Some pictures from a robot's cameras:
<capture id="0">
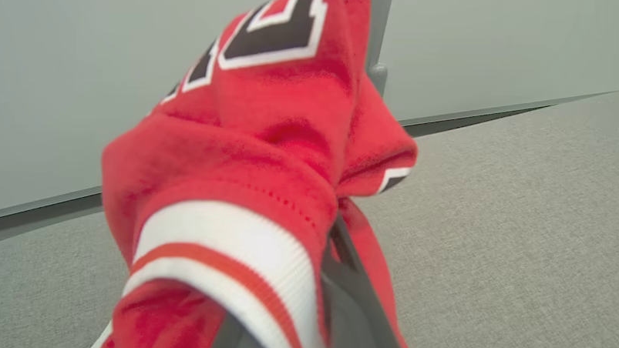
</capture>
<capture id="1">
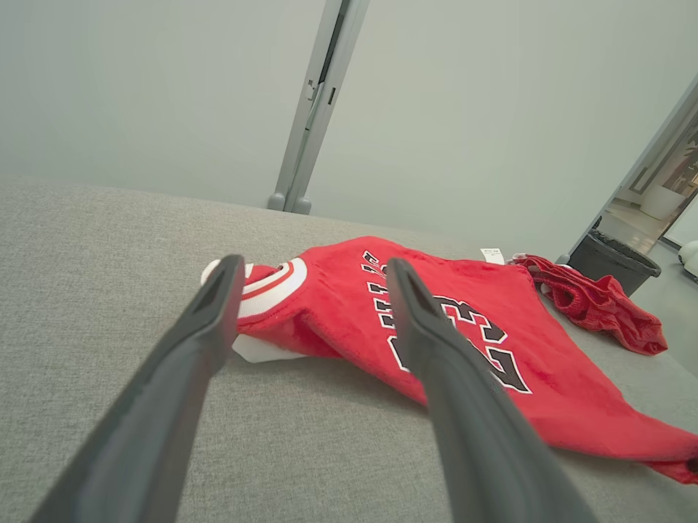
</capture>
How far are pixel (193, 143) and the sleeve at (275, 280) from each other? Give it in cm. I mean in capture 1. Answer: 60.3 centimeters.
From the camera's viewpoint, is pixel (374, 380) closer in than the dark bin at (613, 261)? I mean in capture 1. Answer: Yes.
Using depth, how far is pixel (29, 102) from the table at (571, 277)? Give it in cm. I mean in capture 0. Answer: 73.5 centimeters.
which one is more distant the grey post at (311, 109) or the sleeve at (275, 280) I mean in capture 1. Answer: The grey post.
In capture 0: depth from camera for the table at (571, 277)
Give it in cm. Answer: 32.7 centimeters.
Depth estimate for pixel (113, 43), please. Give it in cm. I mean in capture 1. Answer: 55.0 centimeters.
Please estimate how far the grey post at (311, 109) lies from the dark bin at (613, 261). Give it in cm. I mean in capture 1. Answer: 108.3 centimeters.
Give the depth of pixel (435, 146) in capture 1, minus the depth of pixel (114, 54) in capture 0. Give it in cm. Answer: 35.7 centimeters.
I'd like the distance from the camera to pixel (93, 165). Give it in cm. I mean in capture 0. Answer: 69.2 centimeters.
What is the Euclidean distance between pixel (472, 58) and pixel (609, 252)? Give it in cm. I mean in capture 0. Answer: 58.5 centimeters.
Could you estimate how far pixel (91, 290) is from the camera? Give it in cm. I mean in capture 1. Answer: 23.4 centimeters.
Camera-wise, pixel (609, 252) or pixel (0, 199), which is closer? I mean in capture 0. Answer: Pixel (609, 252).
